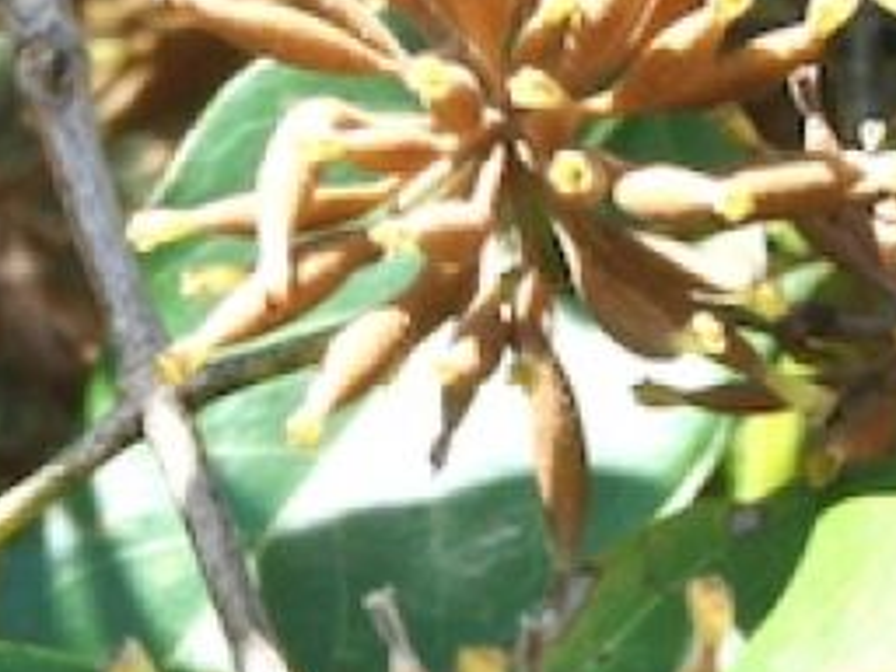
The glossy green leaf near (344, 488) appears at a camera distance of 0.582 metres.
